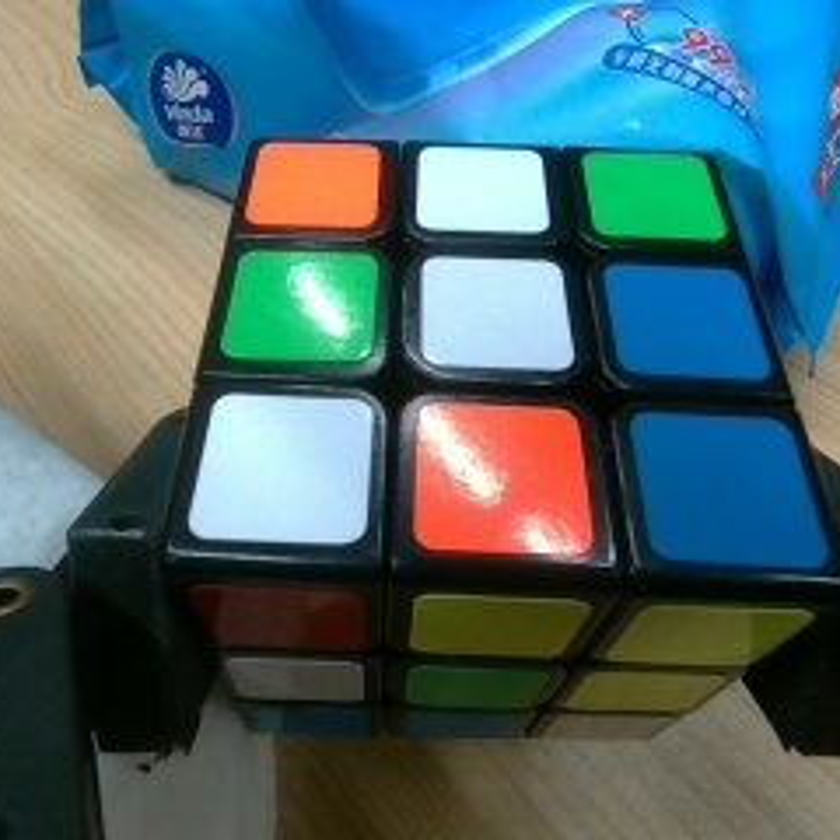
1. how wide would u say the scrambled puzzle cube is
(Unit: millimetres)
49 mm
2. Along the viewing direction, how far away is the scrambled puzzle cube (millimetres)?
55 mm
